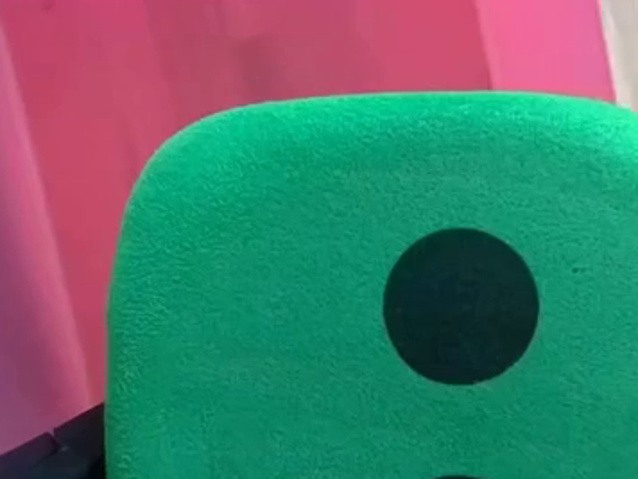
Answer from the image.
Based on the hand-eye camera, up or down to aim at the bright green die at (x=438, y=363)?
That's a move up.
